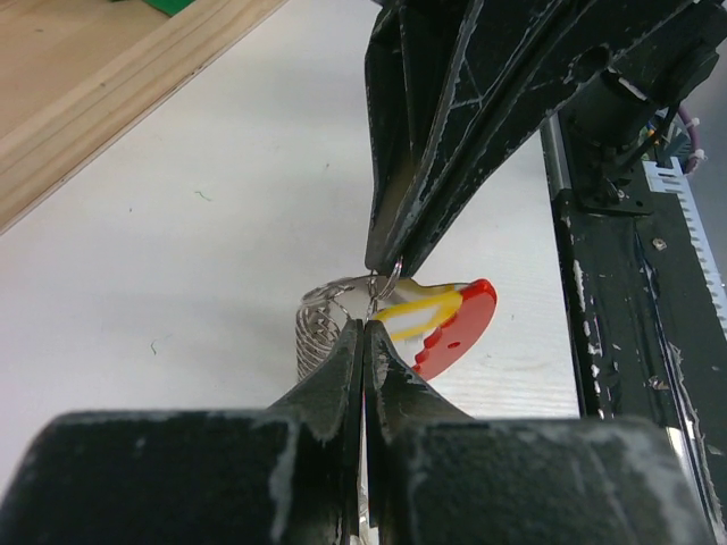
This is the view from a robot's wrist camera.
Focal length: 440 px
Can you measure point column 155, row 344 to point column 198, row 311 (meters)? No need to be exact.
about 0.04m
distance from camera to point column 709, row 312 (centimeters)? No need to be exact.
about 35cm
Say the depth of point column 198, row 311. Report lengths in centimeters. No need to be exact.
about 33cm
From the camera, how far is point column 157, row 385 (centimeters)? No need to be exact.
about 30cm
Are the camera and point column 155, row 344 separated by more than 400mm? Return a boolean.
false
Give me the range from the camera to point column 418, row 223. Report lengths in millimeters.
about 129mm
